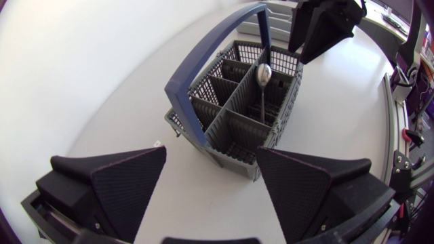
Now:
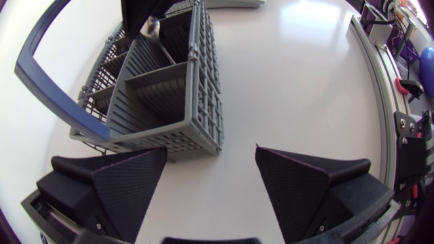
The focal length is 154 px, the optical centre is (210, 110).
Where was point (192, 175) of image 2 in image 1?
hidden
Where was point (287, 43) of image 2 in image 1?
[336, 85]
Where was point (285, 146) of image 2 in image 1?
[324, 153]
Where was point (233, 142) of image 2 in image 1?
[294, 143]
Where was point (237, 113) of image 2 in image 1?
[298, 126]
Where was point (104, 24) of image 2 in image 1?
[178, 20]
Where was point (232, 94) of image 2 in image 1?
[297, 113]
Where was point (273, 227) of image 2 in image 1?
hidden
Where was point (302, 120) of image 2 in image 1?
[336, 140]
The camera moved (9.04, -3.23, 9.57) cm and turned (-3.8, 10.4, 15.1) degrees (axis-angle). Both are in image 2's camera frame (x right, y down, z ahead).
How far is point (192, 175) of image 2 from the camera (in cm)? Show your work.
Match in image 1: hidden, so can't triangulate
Depth by eye ≈ 18.5 cm
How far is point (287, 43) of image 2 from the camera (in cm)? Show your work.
Match in image 1: (336, 85)
Lens distortion: too large to triangulate
Depth by eye ≈ 24.2 cm
